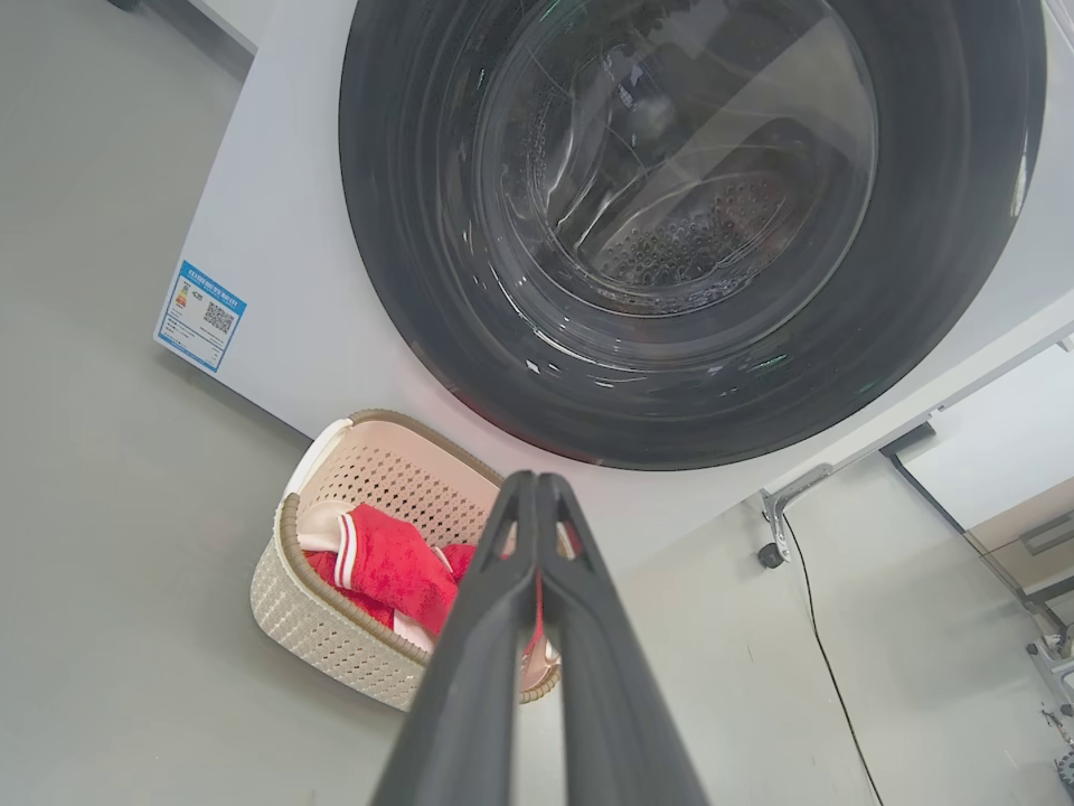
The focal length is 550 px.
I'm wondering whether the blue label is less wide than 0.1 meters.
Yes
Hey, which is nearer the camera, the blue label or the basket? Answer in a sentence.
The basket is in front.
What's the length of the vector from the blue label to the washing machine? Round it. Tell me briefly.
Close to 0.11 meters.
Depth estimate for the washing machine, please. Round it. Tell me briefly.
0.48 meters or so.
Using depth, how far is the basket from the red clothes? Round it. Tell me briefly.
Roughly 0.08 meters.
